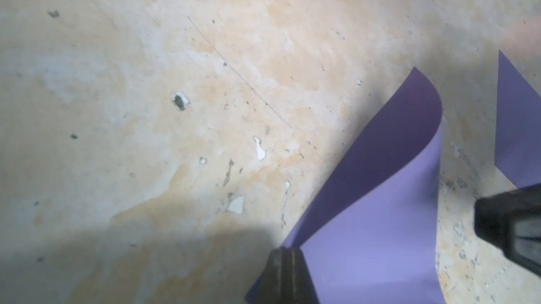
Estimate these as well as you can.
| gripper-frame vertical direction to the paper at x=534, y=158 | Down. |
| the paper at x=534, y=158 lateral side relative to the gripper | Right. |
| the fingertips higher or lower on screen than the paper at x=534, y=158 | Lower. |
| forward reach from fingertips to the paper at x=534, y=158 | 0.106m. |
